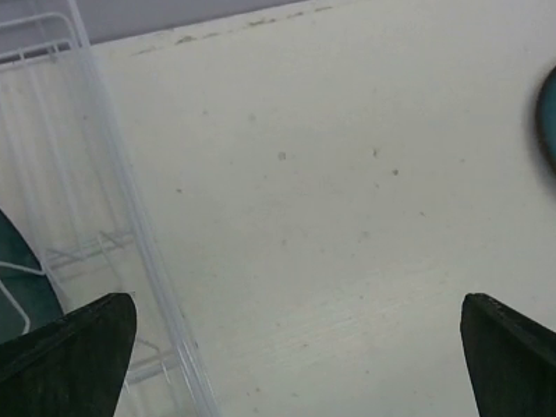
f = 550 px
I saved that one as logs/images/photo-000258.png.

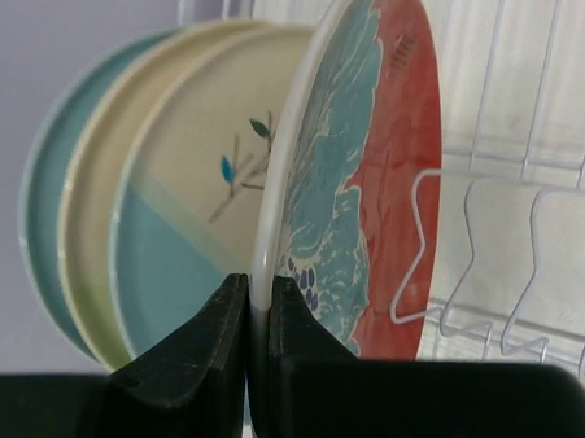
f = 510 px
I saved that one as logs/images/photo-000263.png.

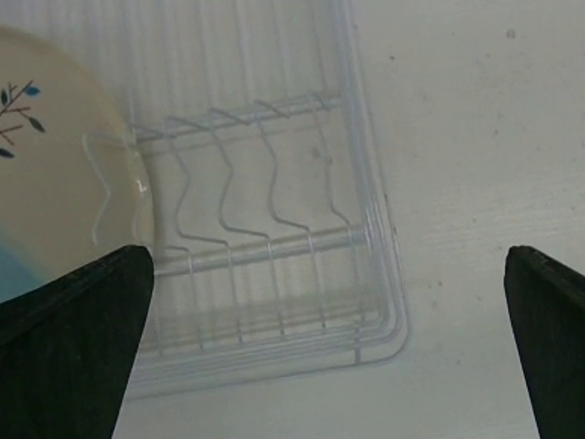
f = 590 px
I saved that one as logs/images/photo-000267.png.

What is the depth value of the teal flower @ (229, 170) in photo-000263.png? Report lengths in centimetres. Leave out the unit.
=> 23.2
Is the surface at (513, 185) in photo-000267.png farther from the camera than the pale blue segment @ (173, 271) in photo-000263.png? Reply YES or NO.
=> YES.
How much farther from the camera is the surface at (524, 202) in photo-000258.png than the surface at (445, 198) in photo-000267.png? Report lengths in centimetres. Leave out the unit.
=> 6.7
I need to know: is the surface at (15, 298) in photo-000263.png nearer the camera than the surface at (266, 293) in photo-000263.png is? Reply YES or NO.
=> NO.
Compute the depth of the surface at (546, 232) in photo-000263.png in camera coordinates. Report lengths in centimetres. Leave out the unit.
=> 30.6
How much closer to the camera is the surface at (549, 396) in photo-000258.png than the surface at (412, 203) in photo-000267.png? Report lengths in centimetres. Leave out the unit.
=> 35.8
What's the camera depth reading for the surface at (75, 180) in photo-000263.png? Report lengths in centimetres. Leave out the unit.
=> 20.7
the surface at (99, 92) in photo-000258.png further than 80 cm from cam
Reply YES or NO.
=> NO.
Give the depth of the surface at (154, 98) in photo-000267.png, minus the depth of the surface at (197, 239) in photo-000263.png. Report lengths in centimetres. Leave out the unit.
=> 25.7
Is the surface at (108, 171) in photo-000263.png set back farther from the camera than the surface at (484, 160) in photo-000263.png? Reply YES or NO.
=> NO.
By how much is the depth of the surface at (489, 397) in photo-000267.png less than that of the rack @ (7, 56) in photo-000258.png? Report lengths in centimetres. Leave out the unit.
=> 8.3
